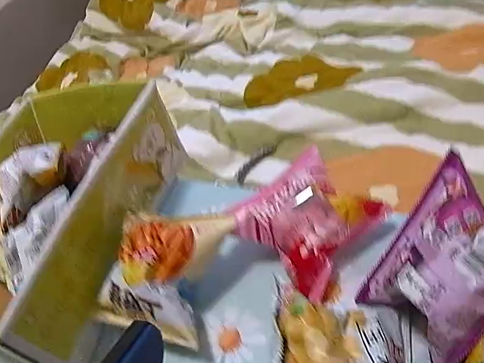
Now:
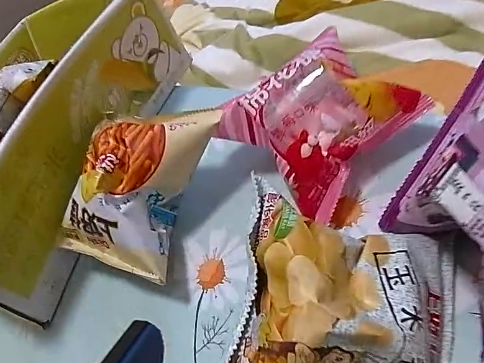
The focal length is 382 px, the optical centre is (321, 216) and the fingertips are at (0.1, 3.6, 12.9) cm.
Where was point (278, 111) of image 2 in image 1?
[284, 224]
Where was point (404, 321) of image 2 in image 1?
out of view
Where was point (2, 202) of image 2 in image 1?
[53, 283]
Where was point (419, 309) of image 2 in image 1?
[388, 357]
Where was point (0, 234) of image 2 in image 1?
[49, 309]
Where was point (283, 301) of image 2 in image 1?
[303, 357]
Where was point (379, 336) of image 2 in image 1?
out of view
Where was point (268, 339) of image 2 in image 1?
out of view
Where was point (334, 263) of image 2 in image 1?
[332, 331]
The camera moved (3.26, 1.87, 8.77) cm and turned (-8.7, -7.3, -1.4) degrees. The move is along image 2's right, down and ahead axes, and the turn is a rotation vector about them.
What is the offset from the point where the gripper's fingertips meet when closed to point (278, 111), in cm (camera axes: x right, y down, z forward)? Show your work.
In image 1: (284, 224)
Lens distortion: small
Without the rotation = (284, 224) rotated by (8.7, 7.3, 1.4) degrees = (333, 165)
Parallax in x = 333 - 278 = 55 px
Pixels from centre = 333 - 321 = 12 px
Depth = (focal length * move right - pixels from centre * move ahead) / parallax = (382 * 3.26 - 12 * 8.77) / 55 = (1245.32 - 105.24) / 55 = 1140.08 / 55 = 20.7 cm
Right of the camera = (x - centre x) * depth / focal length = (278 - 321) * 20.7 / 382 = -2.3 cm
Down from the camera = (y - centre y) * depth / focal length = (111 - 216) * 20.7 / 382 = -5.7 cm
Offset = (right, down, depth) - fingertips = (-2.3, -5.7, 20.7) - (0.1, 3.6, 12.9) = (-2.4, -9.3, 7.8) cm
If I closed now, would that point be between the fingertips? no
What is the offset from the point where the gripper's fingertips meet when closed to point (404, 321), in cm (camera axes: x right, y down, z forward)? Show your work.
In image 1: out of view, so can't triangulate
Estimated depth ~ 15.7 cm
Right of the camera ~ 3.5 cm
Down from the camera ~ 4.5 cm
Offset = (right, down, depth) - fingertips = (3.5, 4.5, 15.7) - (0.1, 3.6, 12.9) = (3.4, 0.9, 2.8) cm
If I closed now, would that point be between the fingertips? no
